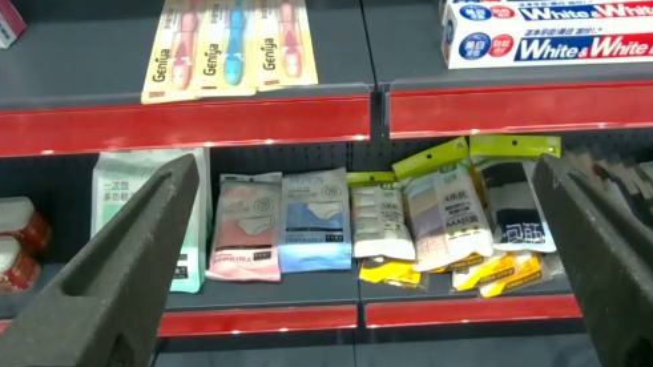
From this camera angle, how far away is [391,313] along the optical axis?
684mm

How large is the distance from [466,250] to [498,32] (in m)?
0.382

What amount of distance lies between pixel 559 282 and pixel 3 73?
75.3 cm

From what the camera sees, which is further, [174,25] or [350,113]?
[174,25]

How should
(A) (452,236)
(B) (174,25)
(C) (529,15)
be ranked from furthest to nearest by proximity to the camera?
(A) (452,236), (B) (174,25), (C) (529,15)

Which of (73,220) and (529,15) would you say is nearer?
(529,15)

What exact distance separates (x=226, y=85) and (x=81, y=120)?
0.407 feet

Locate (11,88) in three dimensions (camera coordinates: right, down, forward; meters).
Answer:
(-0.276, -0.083, 0.385)

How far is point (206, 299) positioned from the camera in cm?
68.5

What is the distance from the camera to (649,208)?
0.788m

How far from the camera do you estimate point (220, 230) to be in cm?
72.4

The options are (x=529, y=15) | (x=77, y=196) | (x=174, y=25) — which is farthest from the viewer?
(x=77, y=196)

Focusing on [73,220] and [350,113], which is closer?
[350,113]

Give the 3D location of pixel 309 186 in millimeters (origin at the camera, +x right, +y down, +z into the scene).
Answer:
(-30, 6, 758)

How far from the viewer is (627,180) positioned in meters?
0.825

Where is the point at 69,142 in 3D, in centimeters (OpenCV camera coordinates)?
(-22.1, -3.5, 37.7)

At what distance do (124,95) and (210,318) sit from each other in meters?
0.430

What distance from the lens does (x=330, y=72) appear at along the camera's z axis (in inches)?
14.72

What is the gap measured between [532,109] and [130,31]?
0.388m

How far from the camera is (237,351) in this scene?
100.2cm

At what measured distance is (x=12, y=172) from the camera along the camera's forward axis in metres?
0.808

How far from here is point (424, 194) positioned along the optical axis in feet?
2.400

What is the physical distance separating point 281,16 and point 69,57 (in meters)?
0.203
